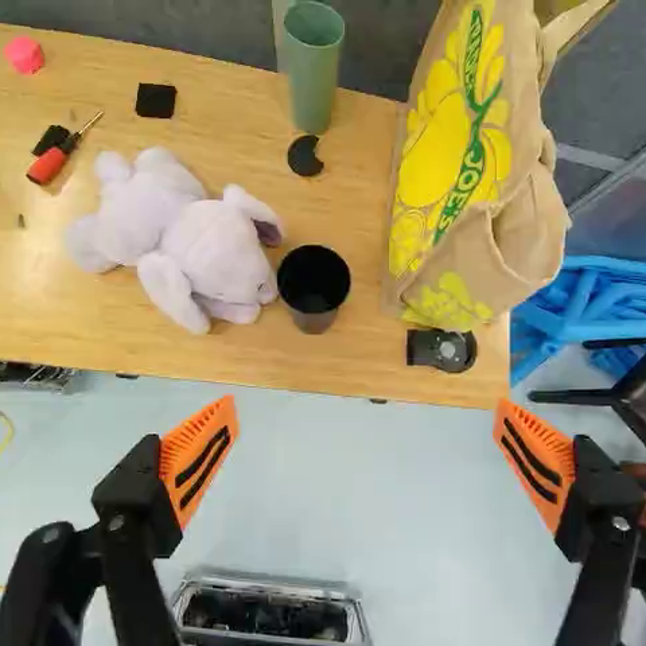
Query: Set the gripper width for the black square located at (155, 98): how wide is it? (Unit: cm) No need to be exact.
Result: 7 centimeters
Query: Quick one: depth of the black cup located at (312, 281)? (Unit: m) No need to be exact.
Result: 0.49 meters
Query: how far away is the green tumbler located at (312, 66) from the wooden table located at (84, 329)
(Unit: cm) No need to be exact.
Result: 52 centimeters
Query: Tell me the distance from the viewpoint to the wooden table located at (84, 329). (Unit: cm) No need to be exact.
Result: 48 centimeters
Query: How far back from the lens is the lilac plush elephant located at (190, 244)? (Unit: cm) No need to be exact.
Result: 36 centimeters
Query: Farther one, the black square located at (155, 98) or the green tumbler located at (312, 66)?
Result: the black square
